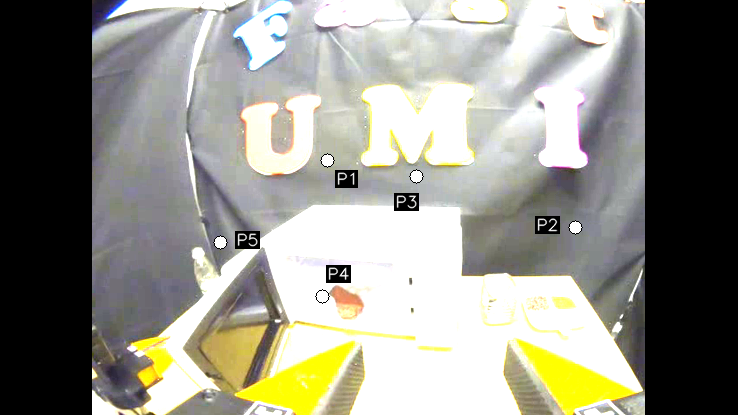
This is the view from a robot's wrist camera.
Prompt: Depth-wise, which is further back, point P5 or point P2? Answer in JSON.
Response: {"estimate": "point P5"}

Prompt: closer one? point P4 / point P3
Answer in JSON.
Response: {"estimate": "point P4"}

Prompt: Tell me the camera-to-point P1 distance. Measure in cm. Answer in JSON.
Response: {"estimate_cm": 96.8}

